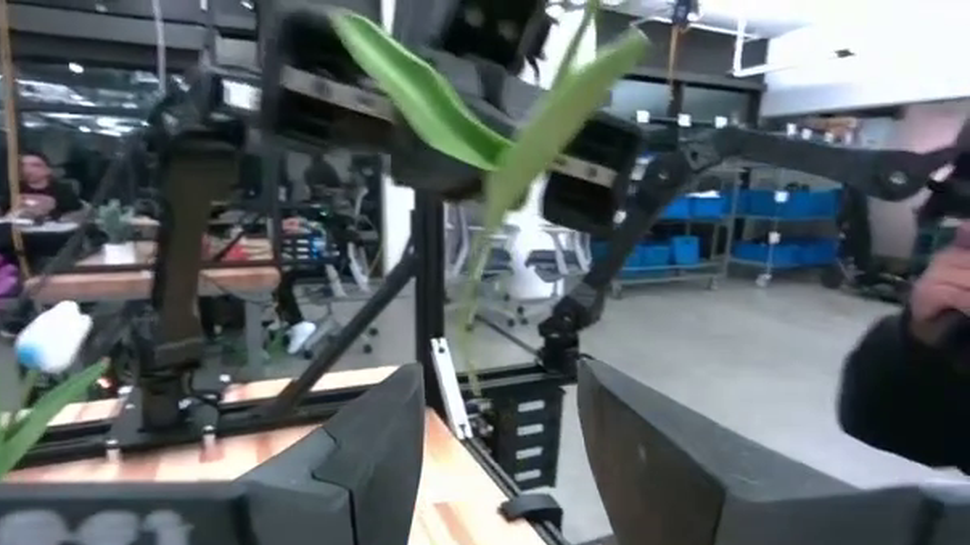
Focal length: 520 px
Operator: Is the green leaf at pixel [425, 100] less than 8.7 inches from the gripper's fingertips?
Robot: yes
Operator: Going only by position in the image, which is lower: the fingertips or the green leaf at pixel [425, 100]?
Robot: the fingertips
